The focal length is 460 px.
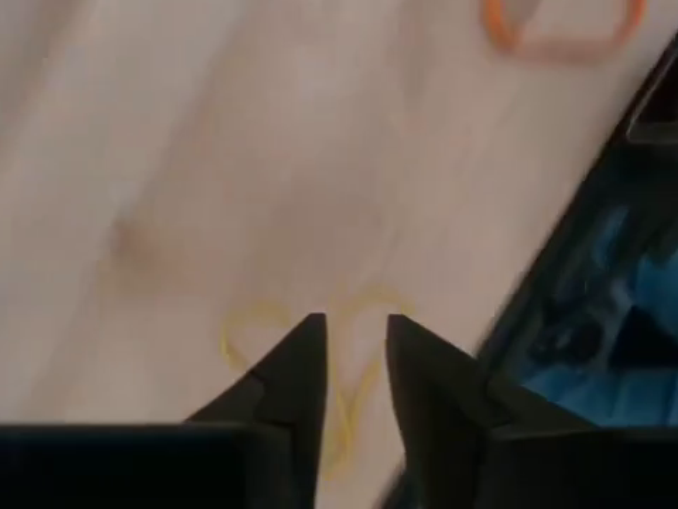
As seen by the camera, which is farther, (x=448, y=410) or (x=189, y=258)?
(x=189, y=258)

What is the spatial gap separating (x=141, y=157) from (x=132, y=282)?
0.151ft

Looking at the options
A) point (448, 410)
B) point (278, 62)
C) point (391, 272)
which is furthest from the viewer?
point (391, 272)

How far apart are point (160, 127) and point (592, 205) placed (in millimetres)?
175

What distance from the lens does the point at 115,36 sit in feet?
0.503

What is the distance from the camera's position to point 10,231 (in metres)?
0.156

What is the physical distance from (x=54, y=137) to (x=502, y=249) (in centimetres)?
17.7

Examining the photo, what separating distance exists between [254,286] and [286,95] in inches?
2.86

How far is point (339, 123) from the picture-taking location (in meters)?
0.173

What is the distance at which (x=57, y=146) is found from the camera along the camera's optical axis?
15.5cm

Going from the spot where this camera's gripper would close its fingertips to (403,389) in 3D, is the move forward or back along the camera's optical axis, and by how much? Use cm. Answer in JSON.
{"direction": "back", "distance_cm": 2.0}

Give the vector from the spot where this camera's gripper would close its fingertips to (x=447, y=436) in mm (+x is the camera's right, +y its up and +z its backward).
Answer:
(11, -7, 41)

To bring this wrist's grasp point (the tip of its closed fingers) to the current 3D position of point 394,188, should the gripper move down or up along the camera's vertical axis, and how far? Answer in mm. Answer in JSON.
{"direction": "up", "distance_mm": 46}

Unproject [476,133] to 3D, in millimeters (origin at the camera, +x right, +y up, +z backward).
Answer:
(54, 48, -184)

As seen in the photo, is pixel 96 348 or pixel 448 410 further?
pixel 96 348

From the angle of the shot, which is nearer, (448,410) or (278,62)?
(448,410)

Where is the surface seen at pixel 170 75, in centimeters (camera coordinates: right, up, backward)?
(-6.0, 6.3, -15.9)

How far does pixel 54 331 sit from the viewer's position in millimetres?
165

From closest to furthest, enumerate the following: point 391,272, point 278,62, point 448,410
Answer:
point 448,410 < point 278,62 < point 391,272

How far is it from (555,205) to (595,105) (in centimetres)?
4.3

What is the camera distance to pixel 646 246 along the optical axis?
0.565 ft

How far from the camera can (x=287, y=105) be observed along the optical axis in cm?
16.8

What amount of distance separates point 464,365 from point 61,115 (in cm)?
15.5

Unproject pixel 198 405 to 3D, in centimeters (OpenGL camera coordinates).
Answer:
(-5.7, -6.1, -18.0)

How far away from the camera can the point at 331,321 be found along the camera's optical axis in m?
0.186

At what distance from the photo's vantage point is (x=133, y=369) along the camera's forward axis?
17.3 centimetres

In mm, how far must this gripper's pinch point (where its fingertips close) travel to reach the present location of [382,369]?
90
